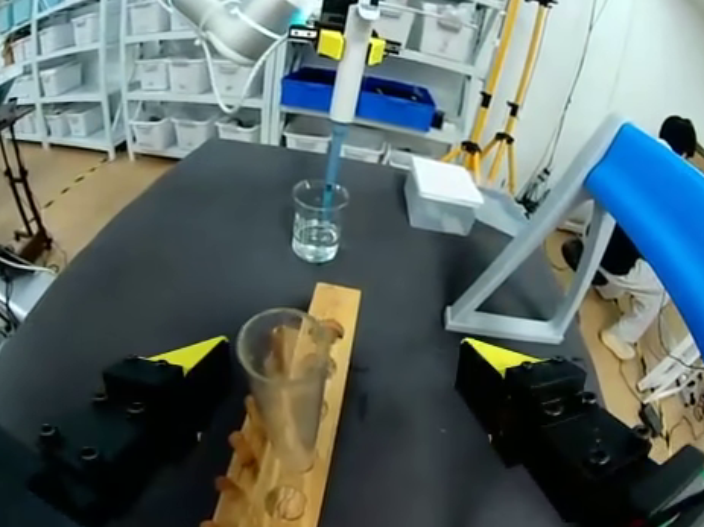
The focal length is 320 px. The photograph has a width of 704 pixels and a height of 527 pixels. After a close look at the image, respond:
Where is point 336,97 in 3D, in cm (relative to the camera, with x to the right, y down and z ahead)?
(-1.5, -16.2, 28.4)

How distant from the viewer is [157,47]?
1763 millimetres

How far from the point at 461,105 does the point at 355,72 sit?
2.04 metres

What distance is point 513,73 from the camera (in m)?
1.71

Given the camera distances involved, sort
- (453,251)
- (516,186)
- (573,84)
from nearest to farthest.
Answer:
(453,251) → (573,84) → (516,186)

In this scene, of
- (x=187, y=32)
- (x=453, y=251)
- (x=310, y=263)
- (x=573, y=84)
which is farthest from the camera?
(x=573, y=84)

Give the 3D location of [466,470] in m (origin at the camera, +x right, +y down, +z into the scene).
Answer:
(0.097, 0.181, 0.222)

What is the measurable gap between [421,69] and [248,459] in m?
2.29

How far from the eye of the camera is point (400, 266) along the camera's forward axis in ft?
1.35

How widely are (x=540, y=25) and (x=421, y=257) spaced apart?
1763 millimetres

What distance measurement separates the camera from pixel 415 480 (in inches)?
8.44

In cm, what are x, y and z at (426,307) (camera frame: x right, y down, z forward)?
(8.6, 5.2, 36.3)

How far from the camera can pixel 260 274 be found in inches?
14.24

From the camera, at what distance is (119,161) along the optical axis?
1.92 metres

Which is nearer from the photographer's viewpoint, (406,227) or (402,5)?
(406,227)

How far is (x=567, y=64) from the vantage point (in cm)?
159.7

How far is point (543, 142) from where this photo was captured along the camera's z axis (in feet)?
6.66

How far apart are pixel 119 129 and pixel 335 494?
2.88m

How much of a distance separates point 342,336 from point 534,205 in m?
2.61

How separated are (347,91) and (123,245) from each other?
34.0 cm

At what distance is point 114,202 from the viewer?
156.8cm

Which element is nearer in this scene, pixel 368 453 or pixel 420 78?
pixel 368 453

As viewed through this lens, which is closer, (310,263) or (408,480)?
(408,480)
